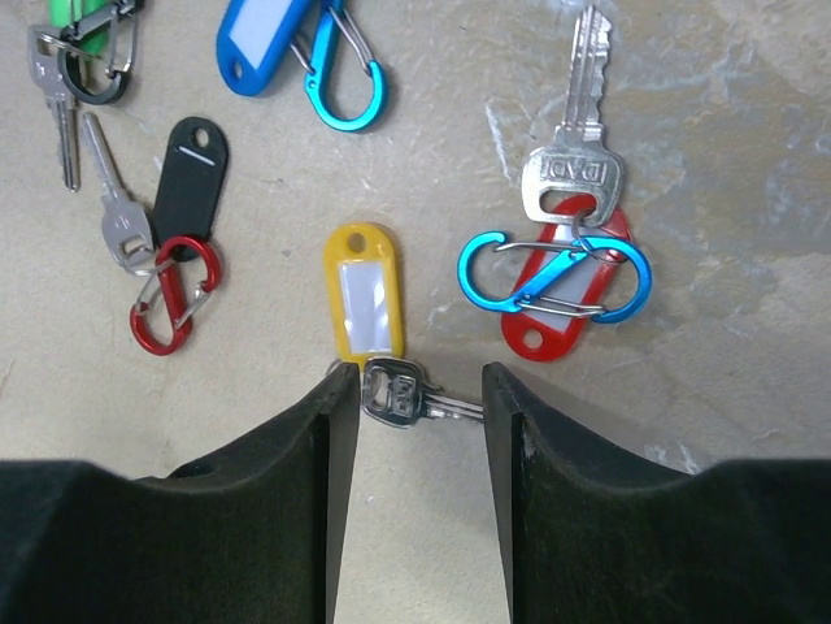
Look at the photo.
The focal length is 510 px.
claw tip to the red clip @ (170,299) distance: 9.4 centimeters
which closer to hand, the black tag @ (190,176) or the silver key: The silver key
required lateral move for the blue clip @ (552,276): Right
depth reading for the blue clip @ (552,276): 13.6 centimeters
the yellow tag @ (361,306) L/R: Left
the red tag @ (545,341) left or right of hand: Right
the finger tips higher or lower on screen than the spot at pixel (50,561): Higher
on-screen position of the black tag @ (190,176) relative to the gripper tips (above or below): Above
